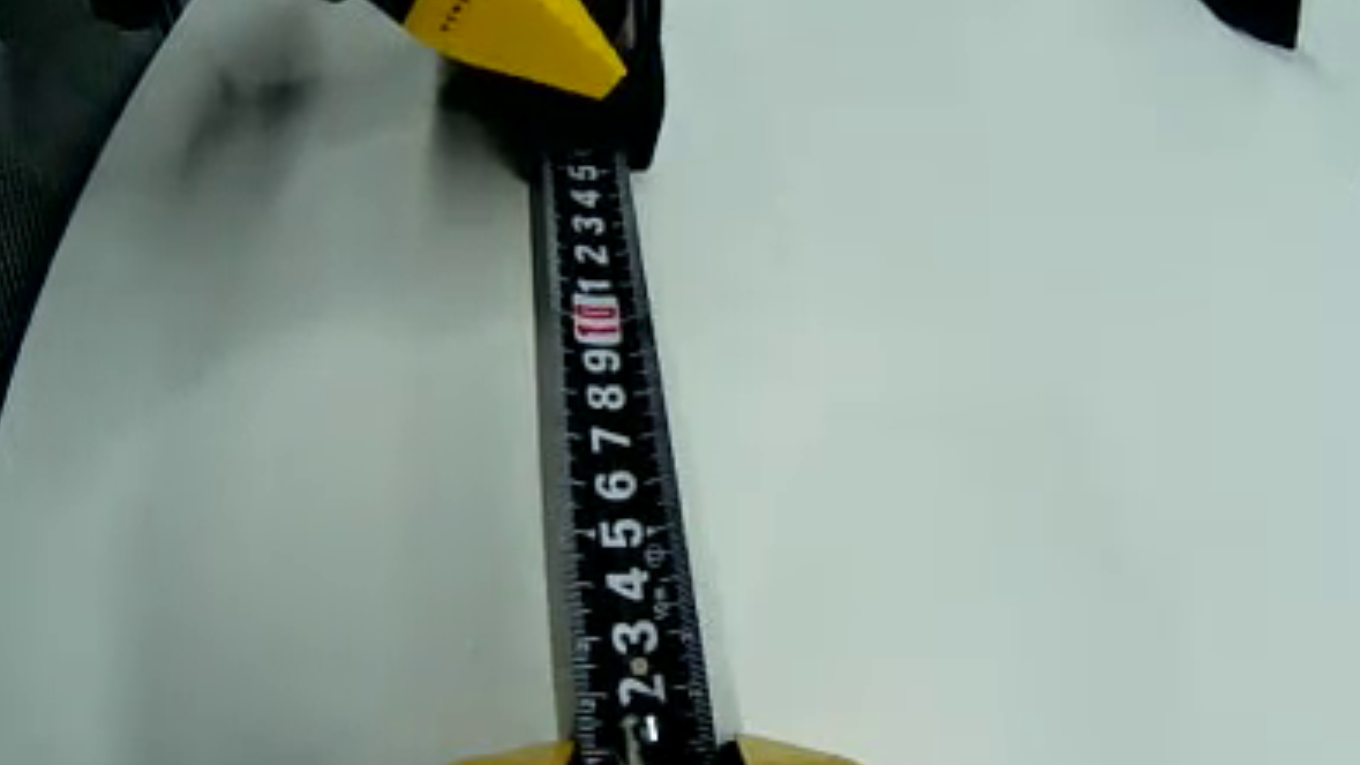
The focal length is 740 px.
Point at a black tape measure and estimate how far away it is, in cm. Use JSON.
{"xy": [628, 624], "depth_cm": 12.4}
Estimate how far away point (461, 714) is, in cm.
13.0
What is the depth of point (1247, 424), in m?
0.157
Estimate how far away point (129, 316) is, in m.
0.180
